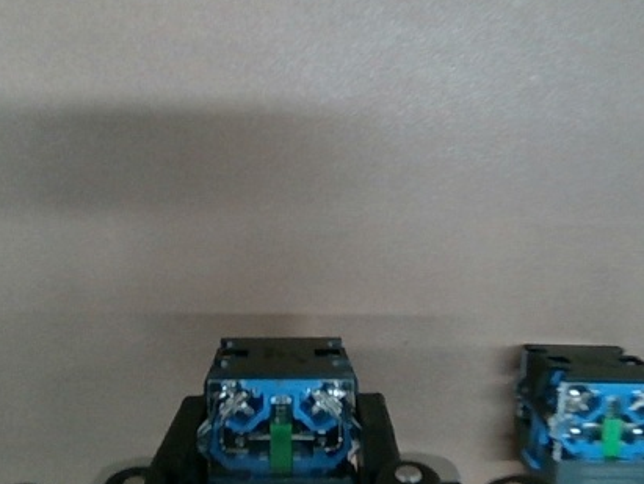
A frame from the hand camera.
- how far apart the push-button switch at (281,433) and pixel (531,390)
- My estimate is 0.085 m.
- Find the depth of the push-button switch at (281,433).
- It's 0.135 m away.
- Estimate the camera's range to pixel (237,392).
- It's about 0.135 m away.
